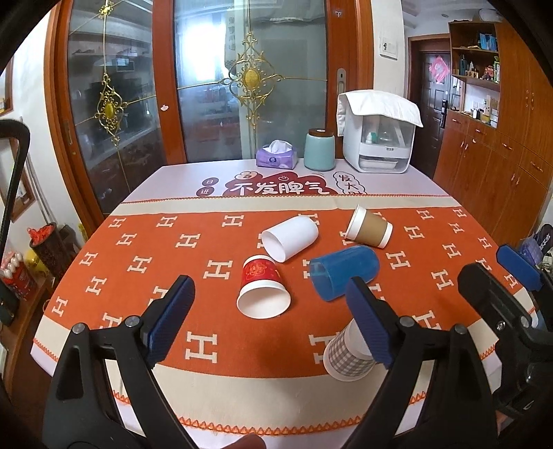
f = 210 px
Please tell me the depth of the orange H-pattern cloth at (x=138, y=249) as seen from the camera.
Maybe 41.1 cm.
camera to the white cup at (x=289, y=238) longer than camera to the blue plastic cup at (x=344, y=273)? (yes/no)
Yes.
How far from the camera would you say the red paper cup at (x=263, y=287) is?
Approximately 25.9 cm.
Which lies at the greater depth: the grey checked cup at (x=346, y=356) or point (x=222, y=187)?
Point (x=222, y=187) lies farther out.
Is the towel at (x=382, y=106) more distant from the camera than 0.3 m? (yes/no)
Yes.
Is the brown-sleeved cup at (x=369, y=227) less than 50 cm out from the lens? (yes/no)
Yes.
